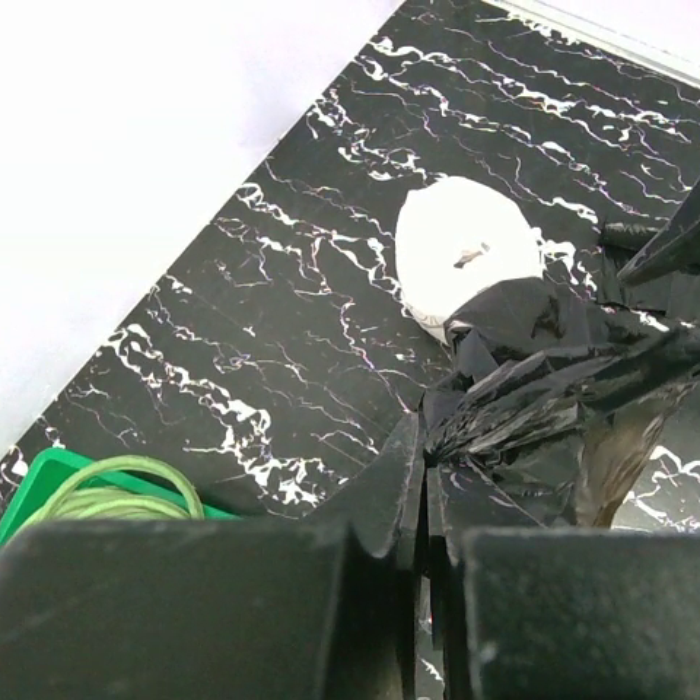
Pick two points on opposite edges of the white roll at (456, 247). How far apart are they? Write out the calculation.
Physical span ≈ 12.7 cm
Edge pixels: (401, 285), (516, 207)
Apparent span = √((516 − 401)² + (285 − 207)²) = 139 px
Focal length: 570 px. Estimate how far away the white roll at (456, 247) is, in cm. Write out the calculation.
Distance = focal length × physical span / apparent span = 570 × 12.7 / 139 = 52.1 cm
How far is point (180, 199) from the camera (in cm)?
60.1
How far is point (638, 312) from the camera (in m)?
0.56
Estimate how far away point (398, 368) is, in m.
0.56
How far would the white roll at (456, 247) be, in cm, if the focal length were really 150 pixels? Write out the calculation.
Distance = focal length × physical span / apparent span = 150 × 12.7 / 139 = 13.7 cm
